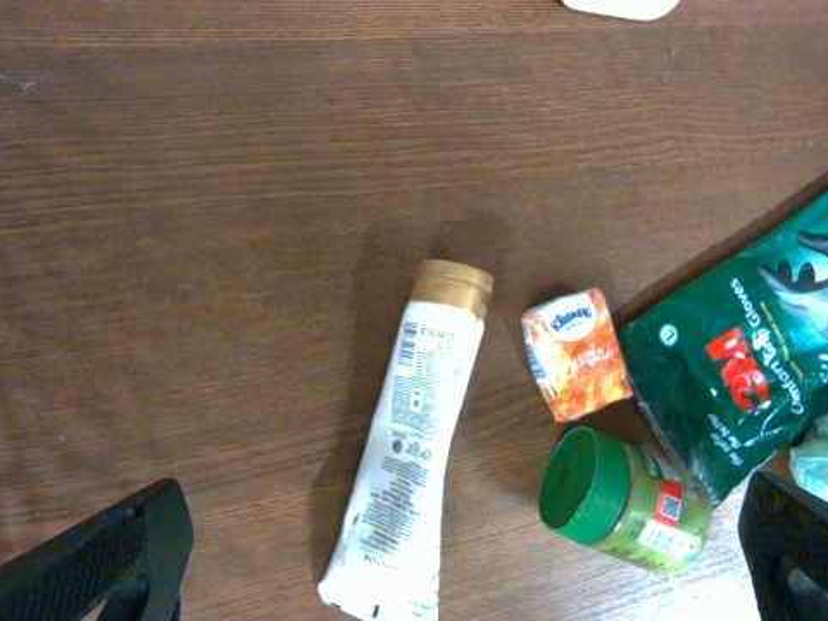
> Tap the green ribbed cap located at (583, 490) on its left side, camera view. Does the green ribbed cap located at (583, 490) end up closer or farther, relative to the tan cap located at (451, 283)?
farther
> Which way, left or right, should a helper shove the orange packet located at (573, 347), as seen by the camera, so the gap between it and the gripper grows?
right
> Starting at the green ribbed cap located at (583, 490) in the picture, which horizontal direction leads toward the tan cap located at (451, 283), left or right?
left
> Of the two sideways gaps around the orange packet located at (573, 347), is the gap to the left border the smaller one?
no
